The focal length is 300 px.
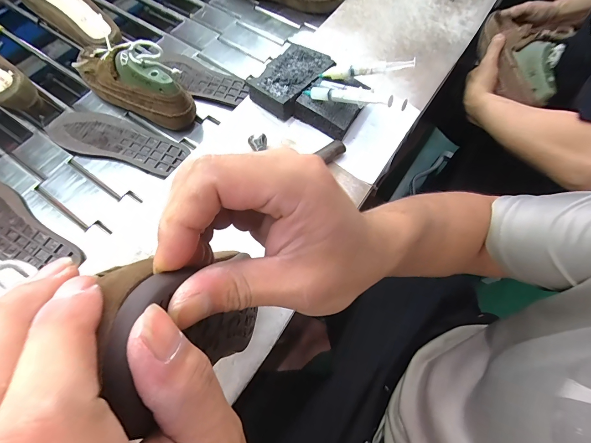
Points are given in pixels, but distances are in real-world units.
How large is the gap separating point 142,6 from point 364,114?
0.65 metres

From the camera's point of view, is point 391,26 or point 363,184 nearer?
point 363,184

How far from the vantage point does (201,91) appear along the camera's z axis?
561 mm

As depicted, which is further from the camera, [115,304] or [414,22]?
[414,22]

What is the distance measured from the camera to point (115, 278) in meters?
0.12

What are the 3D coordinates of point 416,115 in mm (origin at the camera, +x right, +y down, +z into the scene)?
(202, -177, 497)

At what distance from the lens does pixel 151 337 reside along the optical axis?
9.4 cm

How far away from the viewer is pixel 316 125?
1.503 ft

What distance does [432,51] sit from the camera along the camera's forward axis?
1.805 feet

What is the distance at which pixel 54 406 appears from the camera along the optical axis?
0.233 ft

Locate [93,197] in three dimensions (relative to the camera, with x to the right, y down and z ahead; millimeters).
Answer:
(-325, -39, 477)

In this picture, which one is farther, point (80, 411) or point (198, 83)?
point (198, 83)

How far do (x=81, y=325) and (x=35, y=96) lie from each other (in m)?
0.66

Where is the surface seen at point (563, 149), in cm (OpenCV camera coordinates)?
(33.9, -9.1, 37.5)

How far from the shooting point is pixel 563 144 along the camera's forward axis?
0.38 metres

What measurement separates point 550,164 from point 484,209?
0.578 ft

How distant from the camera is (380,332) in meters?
0.44

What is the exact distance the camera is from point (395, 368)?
1.367 feet

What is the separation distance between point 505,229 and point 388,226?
161 mm

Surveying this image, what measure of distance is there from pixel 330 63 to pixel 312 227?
42.8cm

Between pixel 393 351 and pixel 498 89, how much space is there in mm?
504

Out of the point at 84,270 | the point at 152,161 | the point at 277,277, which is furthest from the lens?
the point at 152,161

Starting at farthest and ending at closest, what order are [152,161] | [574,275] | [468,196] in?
[152,161] > [468,196] > [574,275]
